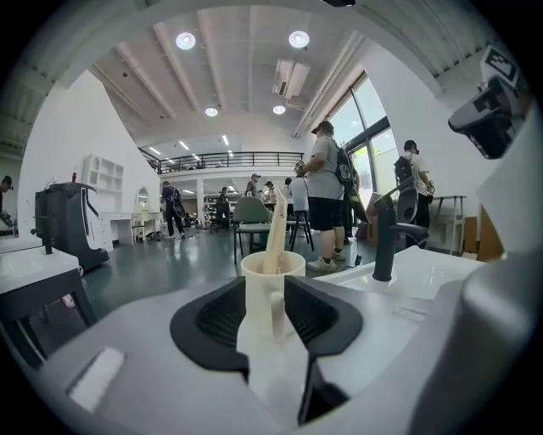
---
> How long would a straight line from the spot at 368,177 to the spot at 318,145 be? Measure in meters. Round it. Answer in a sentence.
distance from the spot at 368,177 to the spot at 318,145 is roughly 2.9 metres
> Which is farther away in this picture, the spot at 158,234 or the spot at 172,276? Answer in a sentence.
As for the spot at 158,234 and the spot at 172,276, the farther away is the spot at 158,234.
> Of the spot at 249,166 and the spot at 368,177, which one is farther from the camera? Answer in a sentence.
Comparing the spot at 249,166 and the spot at 368,177, the more distant object is the spot at 249,166.
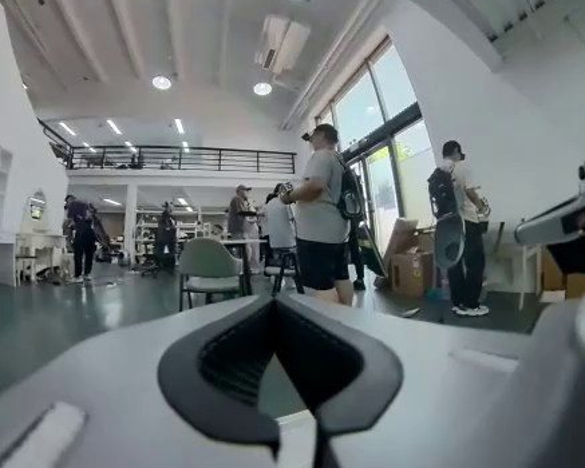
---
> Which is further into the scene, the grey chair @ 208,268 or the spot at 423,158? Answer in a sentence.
Between the grey chair @ 208,268 and the spot at 423,158, the object deeper in the scene is the spot at 423,158.
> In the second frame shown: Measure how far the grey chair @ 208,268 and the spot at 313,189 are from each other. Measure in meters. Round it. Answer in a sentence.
Measured point to point, the grey chair @ 208,268 and the spot at 313,189 are 0.9 metres apart.
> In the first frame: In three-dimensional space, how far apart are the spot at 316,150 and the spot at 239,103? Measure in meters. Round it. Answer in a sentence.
From the spot at 316,150 to the spot at 239,103 it is 6.9 metres.
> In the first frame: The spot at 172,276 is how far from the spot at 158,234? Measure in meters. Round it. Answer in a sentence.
From the spot at 158,234 to the spot at 172,276 it is 3.3 metres.
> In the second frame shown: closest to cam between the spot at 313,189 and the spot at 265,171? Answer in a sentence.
Between the spot at 313,189 and the spot at 265,171, the one more in the foreground is the spot at 313,189.
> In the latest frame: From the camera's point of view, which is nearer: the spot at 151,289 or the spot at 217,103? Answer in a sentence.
Out of the spot at 151,289 and the spot at 217,103, closest to the camera is the spot at 151,289.
